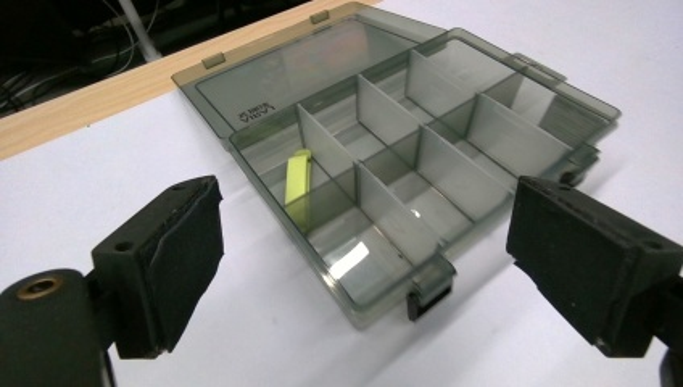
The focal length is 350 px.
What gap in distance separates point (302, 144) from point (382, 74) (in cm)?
7.7

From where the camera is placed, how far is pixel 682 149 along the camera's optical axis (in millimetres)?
238

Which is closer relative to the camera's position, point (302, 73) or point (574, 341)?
point (574, 341)

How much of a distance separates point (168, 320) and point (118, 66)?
5.996ft

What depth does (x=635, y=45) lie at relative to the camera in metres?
0.314

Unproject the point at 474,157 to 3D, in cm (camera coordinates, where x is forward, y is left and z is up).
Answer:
(24.1, -9.2, 2.5)

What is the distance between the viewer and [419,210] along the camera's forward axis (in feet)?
0.708

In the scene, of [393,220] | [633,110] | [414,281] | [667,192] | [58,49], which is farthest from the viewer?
[58,49]

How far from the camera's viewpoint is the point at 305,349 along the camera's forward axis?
171 millimetres

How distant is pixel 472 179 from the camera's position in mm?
191

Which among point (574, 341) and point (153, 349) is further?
point (574, 341)

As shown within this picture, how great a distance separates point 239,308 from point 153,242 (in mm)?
128

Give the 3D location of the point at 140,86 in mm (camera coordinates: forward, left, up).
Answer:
(344, 199, 106)

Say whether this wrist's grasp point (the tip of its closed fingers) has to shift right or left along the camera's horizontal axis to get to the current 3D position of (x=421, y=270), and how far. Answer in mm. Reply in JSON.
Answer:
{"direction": "right", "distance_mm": 25}

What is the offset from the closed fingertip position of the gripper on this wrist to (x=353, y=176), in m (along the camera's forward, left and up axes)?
(0.080, 0.003, 0.017)

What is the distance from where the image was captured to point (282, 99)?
0.280 m

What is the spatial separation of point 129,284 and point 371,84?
19.4 centimetres

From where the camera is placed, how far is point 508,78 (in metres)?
0.226

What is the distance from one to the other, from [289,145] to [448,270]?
5.51 inches

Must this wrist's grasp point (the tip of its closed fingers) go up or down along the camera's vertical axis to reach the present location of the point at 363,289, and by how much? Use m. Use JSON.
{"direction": "down", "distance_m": 0.044}

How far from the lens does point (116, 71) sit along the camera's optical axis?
1495 mm

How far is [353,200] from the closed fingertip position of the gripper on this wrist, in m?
0.101

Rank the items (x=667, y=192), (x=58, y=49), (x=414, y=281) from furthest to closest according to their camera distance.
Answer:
(x=58, y=49)
(x=667, y=192)
(x=414, y=281)

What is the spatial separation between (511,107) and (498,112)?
5.6 centimetres

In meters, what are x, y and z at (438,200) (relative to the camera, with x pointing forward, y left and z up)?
(0.219, -0.061, -0.004)

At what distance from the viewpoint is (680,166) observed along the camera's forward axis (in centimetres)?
22.9

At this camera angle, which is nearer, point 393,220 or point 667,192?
point 393,220
